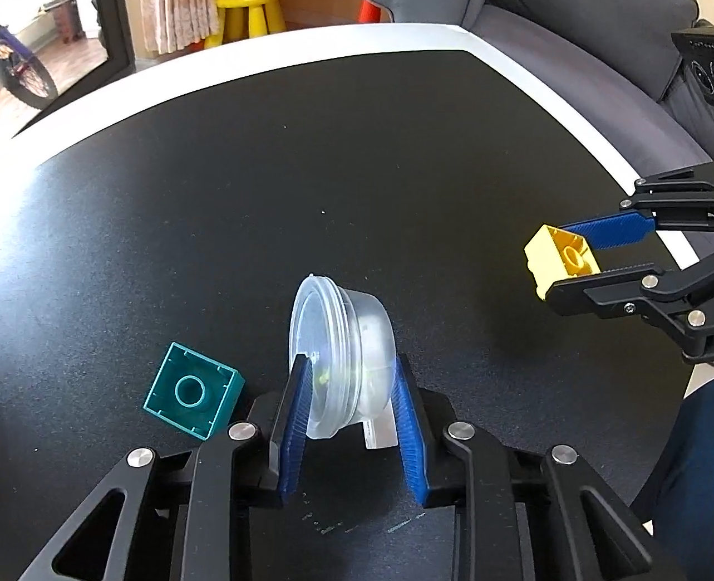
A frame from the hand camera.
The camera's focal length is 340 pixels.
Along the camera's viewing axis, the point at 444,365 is 16.2 centimetres out.
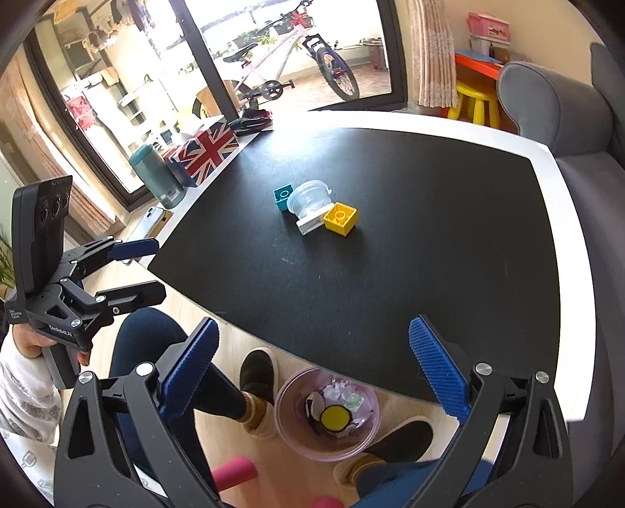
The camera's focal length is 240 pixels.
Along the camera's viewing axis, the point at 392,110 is 132.1 centimetres out.
